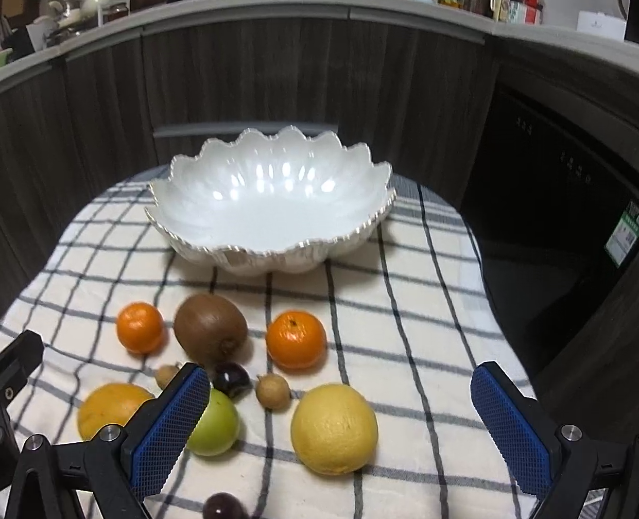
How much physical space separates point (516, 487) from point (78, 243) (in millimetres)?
560

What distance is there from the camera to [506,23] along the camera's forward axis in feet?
1.605

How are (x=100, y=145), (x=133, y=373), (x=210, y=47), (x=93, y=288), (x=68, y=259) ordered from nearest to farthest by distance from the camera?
(x=133, y=373) → (x=93, y=288) → (x=68, y=259) → (x=210, y=47) → (x=100, y=145)

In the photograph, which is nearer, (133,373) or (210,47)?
(133,373)

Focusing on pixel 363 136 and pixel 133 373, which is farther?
pixel 363 136

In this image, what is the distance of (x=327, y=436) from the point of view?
0.158m

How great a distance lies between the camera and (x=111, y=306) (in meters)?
0.280

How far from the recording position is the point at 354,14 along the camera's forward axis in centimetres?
61.3

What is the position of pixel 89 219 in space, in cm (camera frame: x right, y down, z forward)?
(-35.7, -6.5, 39.5)

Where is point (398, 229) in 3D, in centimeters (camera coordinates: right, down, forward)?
(9.9, -3.8, 39.1)

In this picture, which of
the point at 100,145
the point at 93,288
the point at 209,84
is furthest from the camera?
the point at 100,145

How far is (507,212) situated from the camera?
634 mm

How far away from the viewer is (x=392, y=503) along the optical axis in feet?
0.529

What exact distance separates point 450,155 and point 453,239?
0.583 meters

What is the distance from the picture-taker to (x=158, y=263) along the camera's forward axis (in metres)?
0.333

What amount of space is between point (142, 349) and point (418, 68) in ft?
2.749

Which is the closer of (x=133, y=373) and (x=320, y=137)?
(x=133, y=373)

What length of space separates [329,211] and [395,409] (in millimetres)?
259

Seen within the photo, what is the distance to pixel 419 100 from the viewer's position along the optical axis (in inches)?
29.60

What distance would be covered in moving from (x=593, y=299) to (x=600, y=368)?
10.3 cm

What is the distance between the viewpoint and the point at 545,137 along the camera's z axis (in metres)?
0.460

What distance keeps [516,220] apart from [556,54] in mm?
375

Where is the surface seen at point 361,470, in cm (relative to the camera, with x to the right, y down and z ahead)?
(2.6, 14.4, 18.1)
